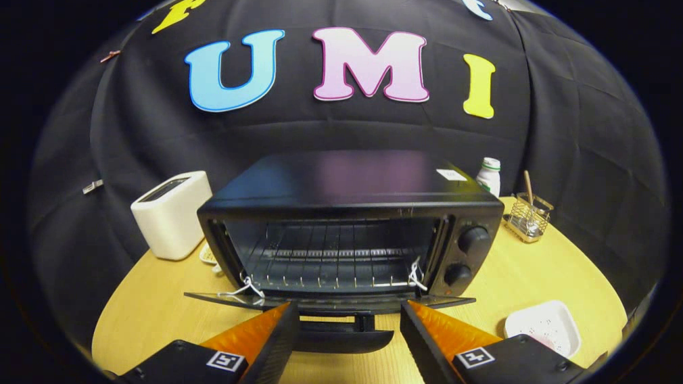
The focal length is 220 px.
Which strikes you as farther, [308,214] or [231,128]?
[231,128]

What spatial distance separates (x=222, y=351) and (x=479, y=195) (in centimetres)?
26.7

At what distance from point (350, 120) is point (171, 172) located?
24.82 inches

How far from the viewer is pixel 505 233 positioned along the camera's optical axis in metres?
0.438

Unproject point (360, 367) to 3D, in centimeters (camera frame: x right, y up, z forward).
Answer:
(2.0, -23.7, 18.2)

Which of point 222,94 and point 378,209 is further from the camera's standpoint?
point 222,94

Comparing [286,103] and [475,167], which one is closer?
[286,103]

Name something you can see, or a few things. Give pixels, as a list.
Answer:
- tray (544, 326)
- toaster oven (346, 234)
- shiny silver wire rack (326, 261)

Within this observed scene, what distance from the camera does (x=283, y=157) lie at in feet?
1.262

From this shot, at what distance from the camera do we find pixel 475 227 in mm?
206

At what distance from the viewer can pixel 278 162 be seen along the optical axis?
348mm

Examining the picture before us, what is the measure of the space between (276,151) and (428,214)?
55.9 cm

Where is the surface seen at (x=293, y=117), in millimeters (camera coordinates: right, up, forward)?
(-144, 257, 616)

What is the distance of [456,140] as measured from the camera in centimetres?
71.6

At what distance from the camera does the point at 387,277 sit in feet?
0.913

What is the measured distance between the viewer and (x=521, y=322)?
0.188 meters

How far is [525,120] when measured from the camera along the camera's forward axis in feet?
2.317

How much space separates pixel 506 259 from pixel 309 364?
0.430 m
